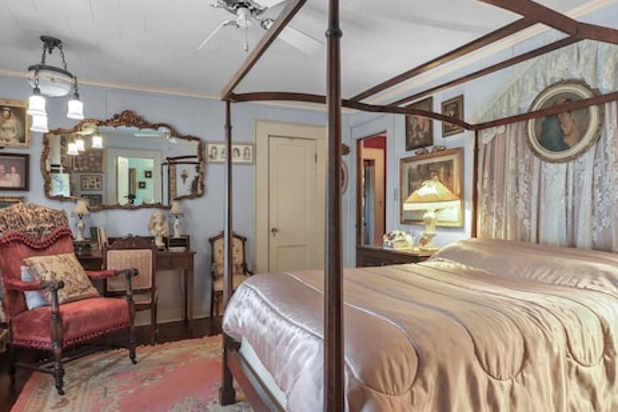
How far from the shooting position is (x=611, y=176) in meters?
2.38

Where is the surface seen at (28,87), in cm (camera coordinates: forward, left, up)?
(418, 265, 112)

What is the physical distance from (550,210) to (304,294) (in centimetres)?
189

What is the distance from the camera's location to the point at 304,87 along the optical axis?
4.43 meters

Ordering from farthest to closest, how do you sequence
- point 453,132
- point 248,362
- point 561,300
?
point 453,132 > point 248,362 > point 561,300

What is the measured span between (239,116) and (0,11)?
2389mm

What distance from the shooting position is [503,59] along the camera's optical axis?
3.26m

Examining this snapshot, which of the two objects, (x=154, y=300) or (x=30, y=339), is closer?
(x=30, y=339)

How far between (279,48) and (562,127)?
2.19 metres

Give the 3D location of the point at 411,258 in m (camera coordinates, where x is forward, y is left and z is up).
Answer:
(3.43, -0.87, -0.44)

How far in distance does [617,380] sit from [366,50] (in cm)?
282

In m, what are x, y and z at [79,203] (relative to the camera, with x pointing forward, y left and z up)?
(4.18, 2.22, 0.02)

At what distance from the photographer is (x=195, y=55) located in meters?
3.59

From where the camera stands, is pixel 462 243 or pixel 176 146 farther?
pixel 176 146

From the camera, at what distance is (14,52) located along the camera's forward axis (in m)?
3.60

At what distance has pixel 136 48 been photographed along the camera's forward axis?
3.47 m

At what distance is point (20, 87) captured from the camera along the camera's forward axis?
13.6ft

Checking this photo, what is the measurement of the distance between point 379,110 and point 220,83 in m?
2.10

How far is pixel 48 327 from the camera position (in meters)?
2.81

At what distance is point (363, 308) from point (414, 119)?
9.96ft

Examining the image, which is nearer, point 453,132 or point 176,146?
point 453,132

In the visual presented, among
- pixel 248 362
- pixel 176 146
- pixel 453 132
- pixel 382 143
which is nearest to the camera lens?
pixel 248 362

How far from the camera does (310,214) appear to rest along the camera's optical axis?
205 inches
